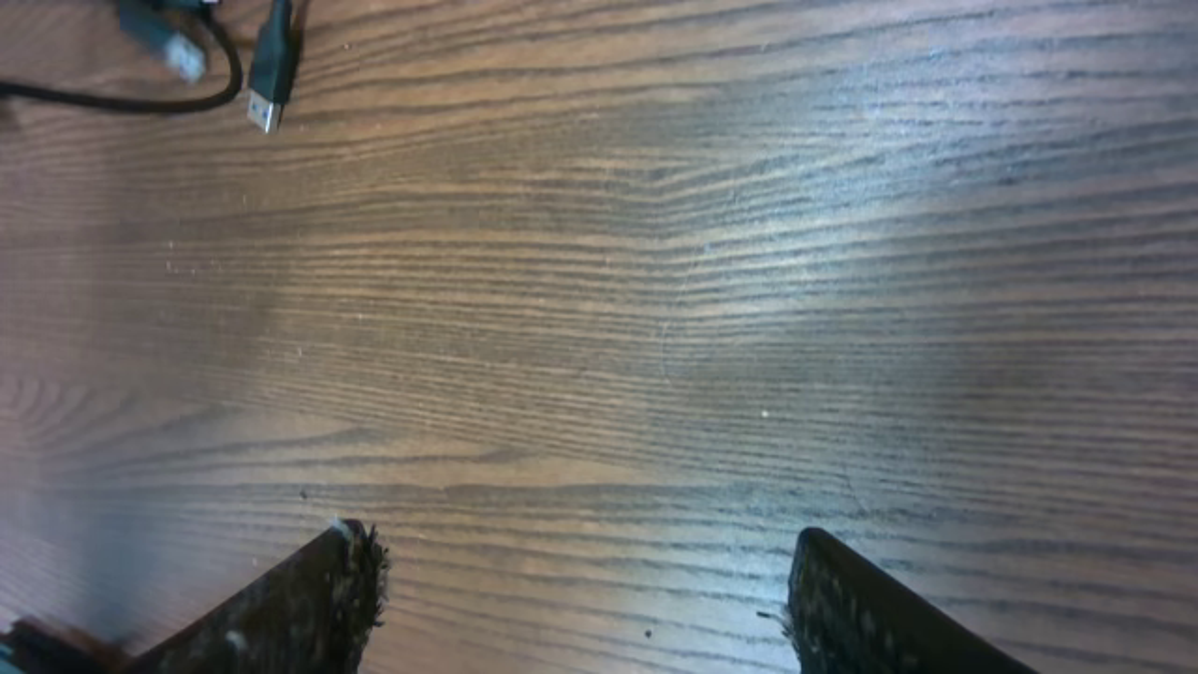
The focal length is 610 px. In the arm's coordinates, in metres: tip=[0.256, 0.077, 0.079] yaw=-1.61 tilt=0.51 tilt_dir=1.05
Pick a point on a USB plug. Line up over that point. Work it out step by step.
USB plug: at (276, 49)
Going straight down, the gripper lands at: (734, 400)
Offset right in the image ≈ -0.177 m
Offset up in the image ≈ 0.111 m
Image right, in the arm's axes = (cos(yaw), sin(yaw)) = (cos(-1.61), sin(-1.61)) = (-0.039, -0.999)
Image up, in the arm's axes = (-sin(yaw), cos(yaw)) = (0.999, -0.039)
Move = offset right · image right + offset up · image up = -0.177 · (-0.039, -0.999) + 0.111 · (0.999, -0.039) = (0.118, 0.172) m
New position = tip + move = (0.256, 0.077) + (0.118, 0.172) = (0.374, 0.249) m
Length of the move = √(0.118² + 0.172²) = 0.209 m
Lined up before the move (within 0.02 m)? 0.209 ≥ 0.02, so no
